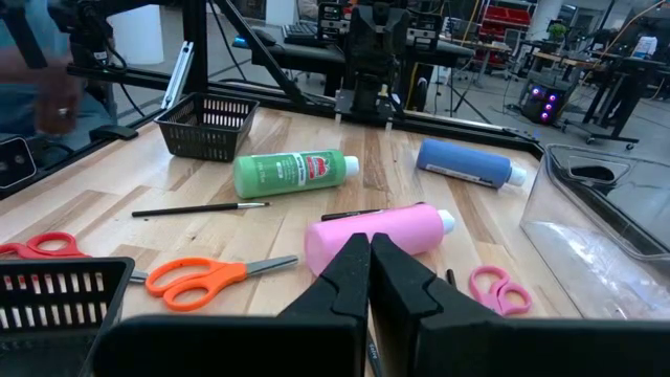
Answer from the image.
Of right or left, which half of the picture contains the part of the black basket @ (217, 132)? Return JSON.

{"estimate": "left"}

In a swap of the pink bottle @ (415, 224) and the green bottle @ (280, 173), is the green bottle @ (280, 173)'s trip across the image toward the left or right? Return JSON.

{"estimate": "right"}

If you rotated the image a full 360 degrees, which side of the pink bottle @ (415, 224) would the green bottle @ (280, 173) be on, right or left? Return JSON.

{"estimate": "left"}

Would cropping away the left half of this picture keep the part of the black basket @ (217, 132) in view? Return JSON.

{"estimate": "no"}

